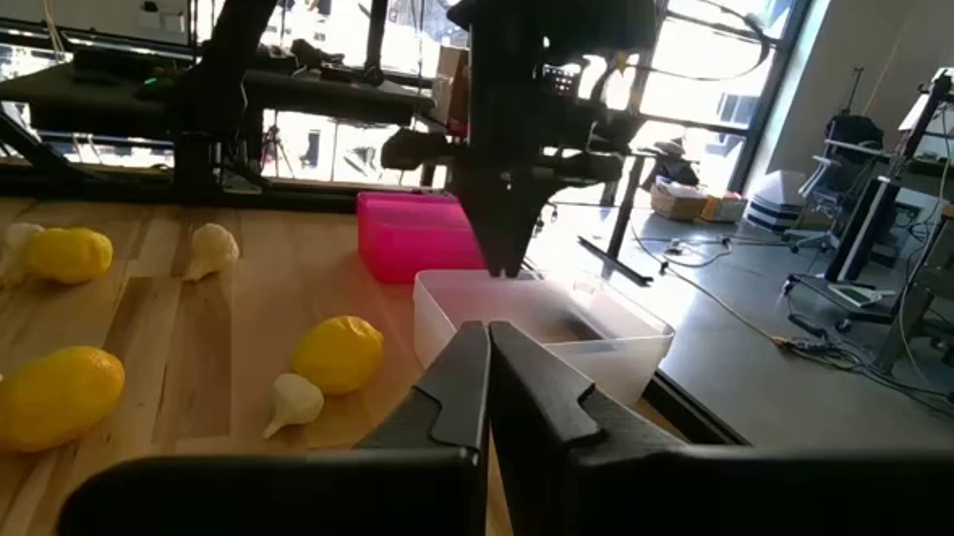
### In a left-to-right scan of the image, is the garlic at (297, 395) met before or after the midpoint?
before

### Which direction, right or left, in the camera's frame, would you tell someone to slide the gripper so it sits level with the garlic side to side?
left

